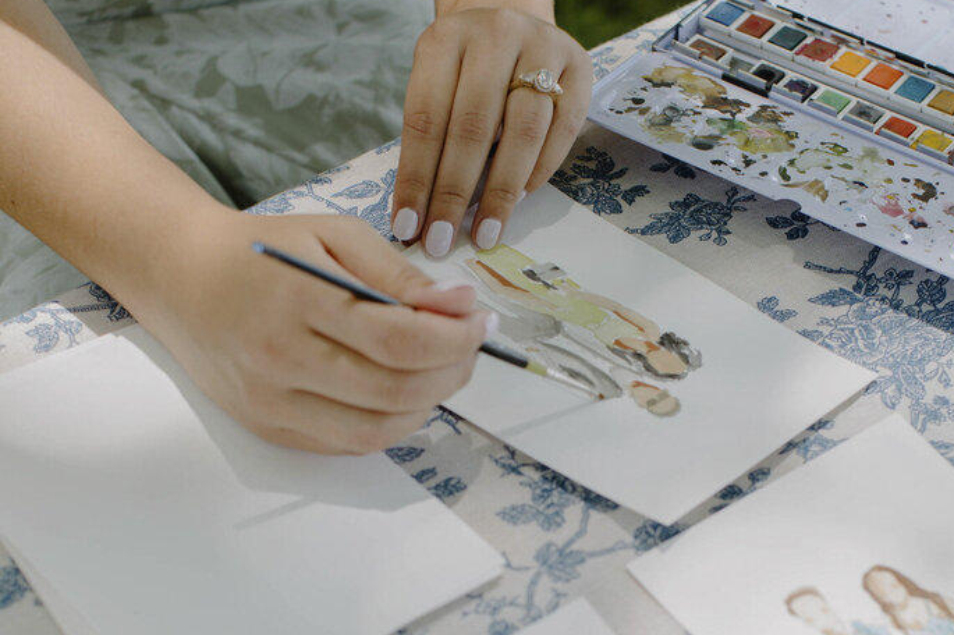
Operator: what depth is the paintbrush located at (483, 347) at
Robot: I'd estimate 703 mm.
